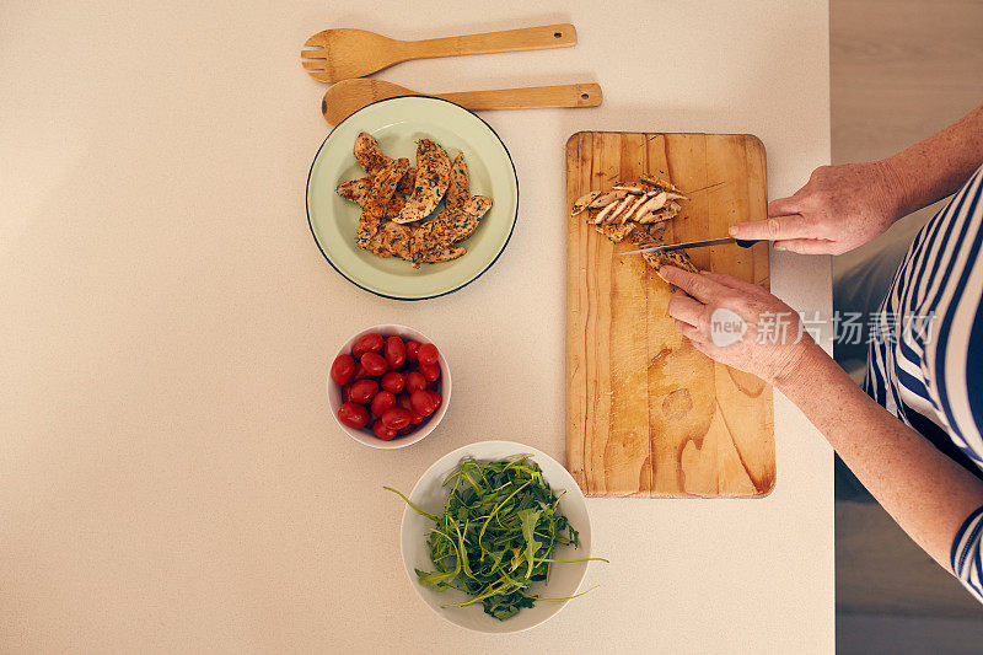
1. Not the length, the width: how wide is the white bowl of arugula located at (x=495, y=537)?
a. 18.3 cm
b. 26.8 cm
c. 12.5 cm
a.
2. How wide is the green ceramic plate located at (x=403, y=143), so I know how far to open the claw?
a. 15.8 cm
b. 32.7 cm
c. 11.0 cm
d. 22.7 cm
d.
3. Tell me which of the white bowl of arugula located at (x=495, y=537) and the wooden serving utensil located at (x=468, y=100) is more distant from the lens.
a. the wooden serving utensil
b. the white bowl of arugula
a.
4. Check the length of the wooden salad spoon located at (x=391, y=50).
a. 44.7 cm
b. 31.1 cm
b.
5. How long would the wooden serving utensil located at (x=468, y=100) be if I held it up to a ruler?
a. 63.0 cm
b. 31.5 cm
b.
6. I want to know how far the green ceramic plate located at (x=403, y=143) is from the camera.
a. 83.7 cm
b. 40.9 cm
a.
